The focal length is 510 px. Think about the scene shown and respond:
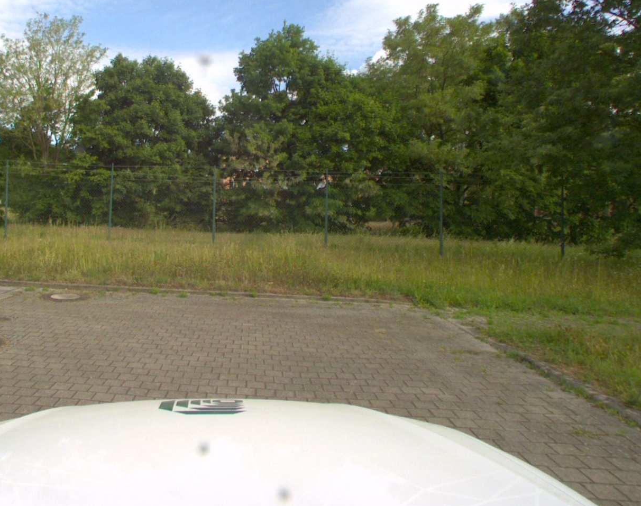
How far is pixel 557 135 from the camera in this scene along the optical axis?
12.6m

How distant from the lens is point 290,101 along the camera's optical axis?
88.0 ft

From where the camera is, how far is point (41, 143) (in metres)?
24.7

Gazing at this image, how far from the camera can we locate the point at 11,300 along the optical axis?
666 cm

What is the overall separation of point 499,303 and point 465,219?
19.3 m

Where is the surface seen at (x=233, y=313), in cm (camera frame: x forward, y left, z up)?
(701, 122, -82)

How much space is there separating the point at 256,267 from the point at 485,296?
12.1 feet

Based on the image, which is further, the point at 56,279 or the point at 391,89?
the point at 391,89

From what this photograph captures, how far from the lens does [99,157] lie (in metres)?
26.0

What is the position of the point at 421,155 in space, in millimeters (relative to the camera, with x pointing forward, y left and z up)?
(24926, -4318, 4454)

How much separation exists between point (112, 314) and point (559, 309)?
6690 millimetres

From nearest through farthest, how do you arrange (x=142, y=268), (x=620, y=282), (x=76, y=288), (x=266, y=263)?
(x=76, y=288)
(x=142, y=268)
(x=266, y=263)
(x=620, y=282)

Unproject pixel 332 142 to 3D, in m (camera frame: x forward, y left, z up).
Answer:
(25.19, -0.43, 5.27)

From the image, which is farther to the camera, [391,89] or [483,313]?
[391,89]

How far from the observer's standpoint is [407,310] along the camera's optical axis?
810 cm

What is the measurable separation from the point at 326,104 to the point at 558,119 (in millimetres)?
14983

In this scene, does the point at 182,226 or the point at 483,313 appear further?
the point at 182,226

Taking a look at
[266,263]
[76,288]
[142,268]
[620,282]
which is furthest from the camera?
[620,282]

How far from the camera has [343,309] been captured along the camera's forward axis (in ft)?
25.6

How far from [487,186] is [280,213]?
11.3 metres

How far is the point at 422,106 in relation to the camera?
26.7 metres

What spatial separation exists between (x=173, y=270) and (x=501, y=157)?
829 centimetres

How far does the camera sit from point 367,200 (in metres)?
28.3
